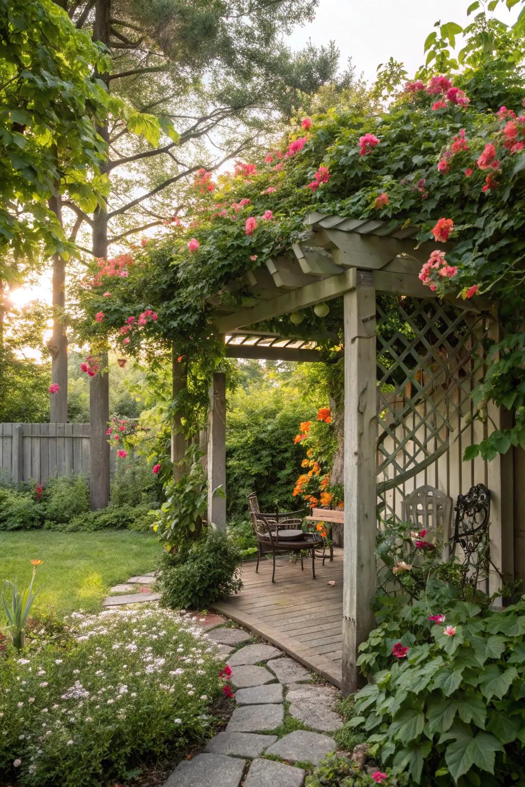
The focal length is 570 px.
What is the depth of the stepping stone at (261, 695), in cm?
313.7
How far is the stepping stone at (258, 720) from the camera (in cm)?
287.5
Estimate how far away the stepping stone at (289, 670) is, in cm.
347.7
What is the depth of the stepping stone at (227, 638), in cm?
408.2
